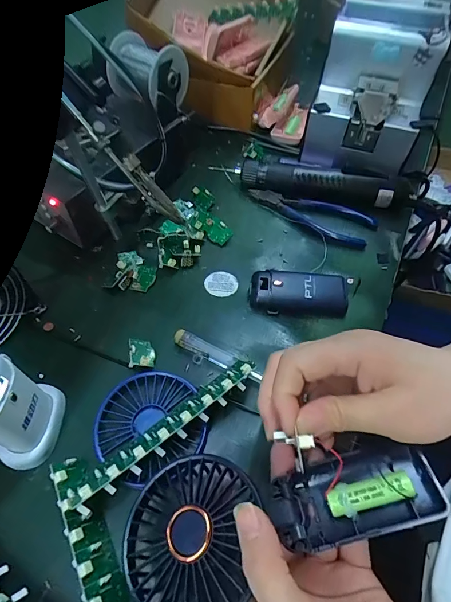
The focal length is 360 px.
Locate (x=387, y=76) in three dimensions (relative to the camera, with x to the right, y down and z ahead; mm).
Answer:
(183, -254, 406)

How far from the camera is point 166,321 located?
34.3cm

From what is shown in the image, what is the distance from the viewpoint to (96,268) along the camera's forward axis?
38.4 centimetres

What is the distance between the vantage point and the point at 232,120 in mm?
503

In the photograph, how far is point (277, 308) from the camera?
1.138 ft

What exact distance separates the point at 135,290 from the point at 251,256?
0.424 ft

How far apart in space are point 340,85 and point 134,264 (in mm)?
324

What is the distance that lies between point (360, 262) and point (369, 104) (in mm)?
177

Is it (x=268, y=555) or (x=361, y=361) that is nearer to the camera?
(x=268, y=555)

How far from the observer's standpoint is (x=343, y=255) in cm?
39.6

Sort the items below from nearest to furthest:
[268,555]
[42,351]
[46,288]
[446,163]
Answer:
[268,555] → [42,351] → [46,288] → [446,163]

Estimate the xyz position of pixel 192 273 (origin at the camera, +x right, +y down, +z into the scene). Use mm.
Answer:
(-35, -29, 379)

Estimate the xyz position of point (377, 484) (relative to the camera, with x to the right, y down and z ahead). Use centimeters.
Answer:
(8.9, 10.7, 21.0)

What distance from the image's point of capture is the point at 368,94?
0.396 metres

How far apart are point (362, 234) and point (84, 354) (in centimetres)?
32.4

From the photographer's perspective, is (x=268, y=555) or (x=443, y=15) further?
(x=443, y=15)

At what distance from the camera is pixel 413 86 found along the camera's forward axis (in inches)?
15.89

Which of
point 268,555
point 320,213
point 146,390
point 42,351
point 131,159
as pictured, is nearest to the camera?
point 268,555

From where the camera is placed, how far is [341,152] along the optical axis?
43.6 centimetres

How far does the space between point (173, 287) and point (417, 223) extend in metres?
0.680

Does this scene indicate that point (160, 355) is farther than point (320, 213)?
No

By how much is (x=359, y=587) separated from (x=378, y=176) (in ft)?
1.249

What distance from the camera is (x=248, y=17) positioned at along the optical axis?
0.479 metres
